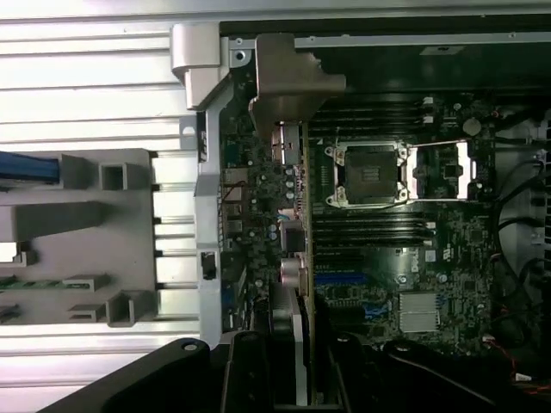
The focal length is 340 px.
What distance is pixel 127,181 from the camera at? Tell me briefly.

I'd say 14.3 in.

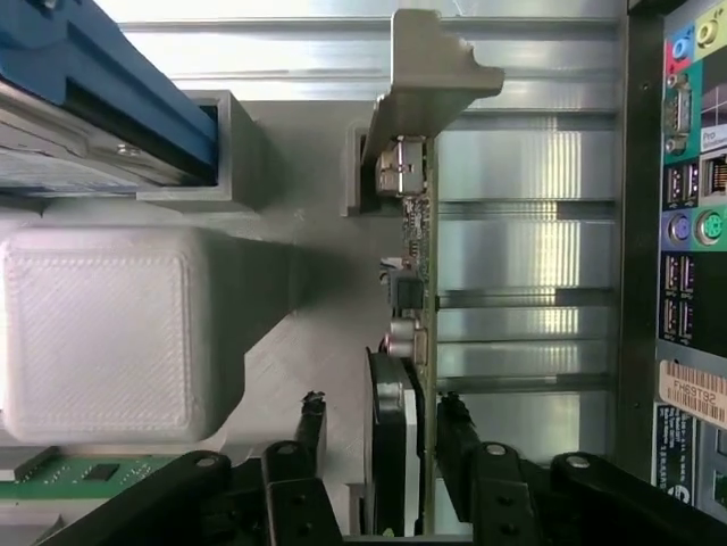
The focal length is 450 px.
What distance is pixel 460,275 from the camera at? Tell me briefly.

I'd say 8.0 in.

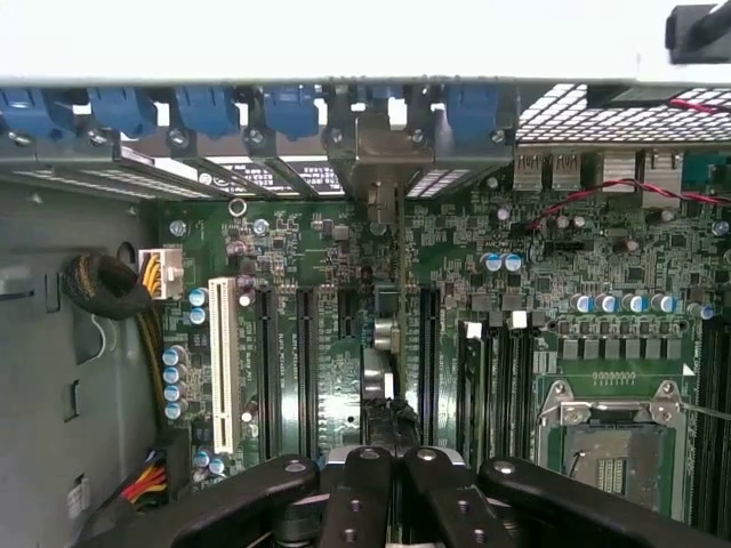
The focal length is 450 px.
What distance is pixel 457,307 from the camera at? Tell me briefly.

I'd say 8.9 in.

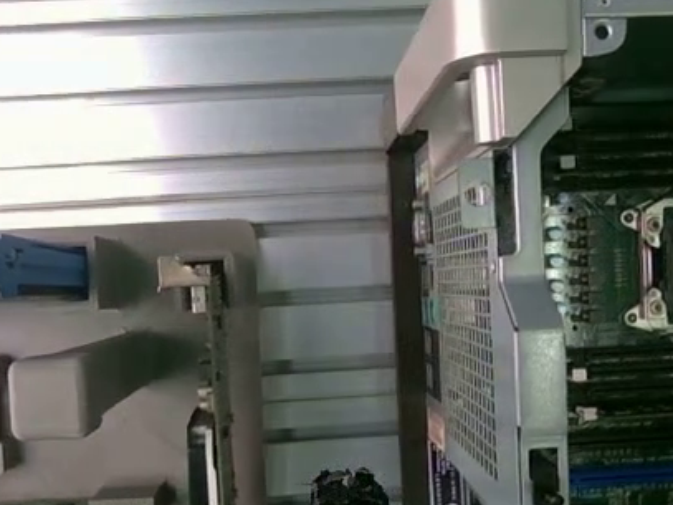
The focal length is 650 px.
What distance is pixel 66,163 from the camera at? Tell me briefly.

I'd say 14.7 in.

